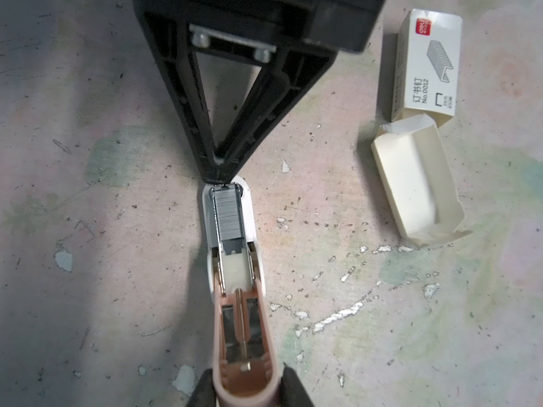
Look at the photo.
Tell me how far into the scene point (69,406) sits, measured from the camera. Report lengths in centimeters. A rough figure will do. 12 cm
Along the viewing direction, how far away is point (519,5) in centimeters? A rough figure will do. 20 cm
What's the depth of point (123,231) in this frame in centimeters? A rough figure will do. 14 cm
